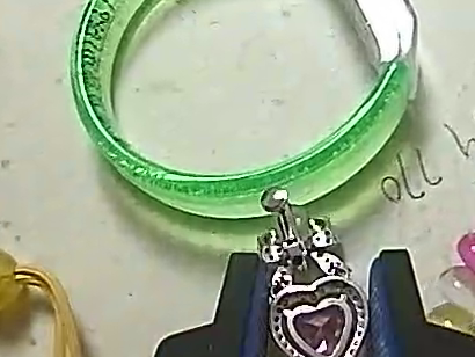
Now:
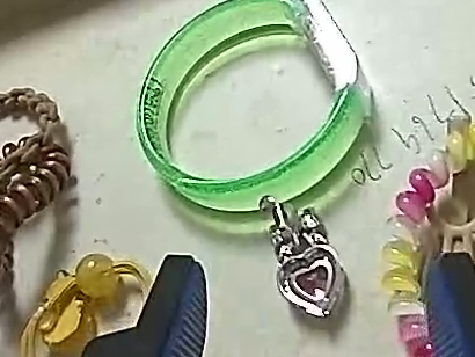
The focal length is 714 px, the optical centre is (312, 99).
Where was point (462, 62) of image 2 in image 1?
out of view
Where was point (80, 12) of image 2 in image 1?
out of view
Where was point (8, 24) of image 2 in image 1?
out of view
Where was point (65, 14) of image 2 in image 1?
out of view
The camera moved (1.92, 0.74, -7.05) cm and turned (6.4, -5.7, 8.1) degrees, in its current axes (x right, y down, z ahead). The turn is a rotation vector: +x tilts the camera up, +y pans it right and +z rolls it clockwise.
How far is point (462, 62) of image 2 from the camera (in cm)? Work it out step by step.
Same point in image 1: out of view, so can't triangulate
Estimated depth: about 21.7 cm
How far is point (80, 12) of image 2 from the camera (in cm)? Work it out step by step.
Same point in image 1: out of view, so can't triangulate
Estimated depth: about 28.5 cm
